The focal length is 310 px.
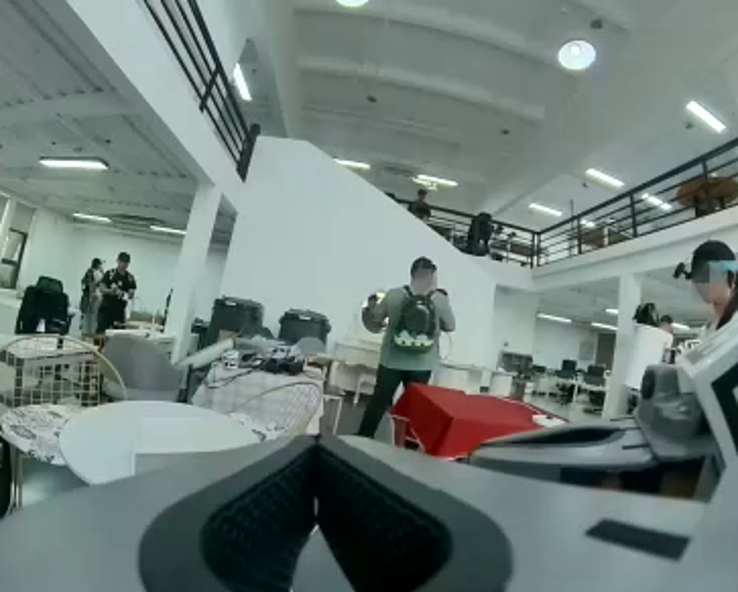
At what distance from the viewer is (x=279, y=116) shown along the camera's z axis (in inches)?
222.19

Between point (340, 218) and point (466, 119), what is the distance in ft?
14.37

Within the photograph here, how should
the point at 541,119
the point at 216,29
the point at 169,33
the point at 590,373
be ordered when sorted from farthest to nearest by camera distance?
the point at 590,373 → the point at 541,119 → the point at 216,29 → the point at 169,33

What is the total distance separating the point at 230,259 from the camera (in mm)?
4087

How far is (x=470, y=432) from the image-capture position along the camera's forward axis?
3.656 ft

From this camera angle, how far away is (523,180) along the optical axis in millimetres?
7821

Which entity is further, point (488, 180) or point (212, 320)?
point (488, 180)

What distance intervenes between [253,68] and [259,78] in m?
0.26

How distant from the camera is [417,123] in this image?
21.677 feet

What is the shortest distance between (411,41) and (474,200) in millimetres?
5203

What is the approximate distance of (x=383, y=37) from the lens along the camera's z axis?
4654 millimetres

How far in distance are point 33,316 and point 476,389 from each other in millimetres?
5643

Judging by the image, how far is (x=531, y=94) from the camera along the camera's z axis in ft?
17.88

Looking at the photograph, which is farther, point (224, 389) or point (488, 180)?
point (488, 180)

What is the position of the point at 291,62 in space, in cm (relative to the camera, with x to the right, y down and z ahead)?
(-135.6, -458.0, 494.8)

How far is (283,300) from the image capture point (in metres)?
4.12

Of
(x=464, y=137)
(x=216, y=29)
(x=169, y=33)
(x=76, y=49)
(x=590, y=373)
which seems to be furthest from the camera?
(x=590, y=373)

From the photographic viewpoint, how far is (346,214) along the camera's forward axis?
14.294 feet

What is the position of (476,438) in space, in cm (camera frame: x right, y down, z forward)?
(42.2, 54.0, 111.5)

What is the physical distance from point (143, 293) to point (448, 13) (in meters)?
7.61

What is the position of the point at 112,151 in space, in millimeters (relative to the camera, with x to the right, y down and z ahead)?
(-3203, -1874, 2851)

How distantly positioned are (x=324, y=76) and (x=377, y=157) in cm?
277.4

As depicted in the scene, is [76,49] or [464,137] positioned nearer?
[76,49]
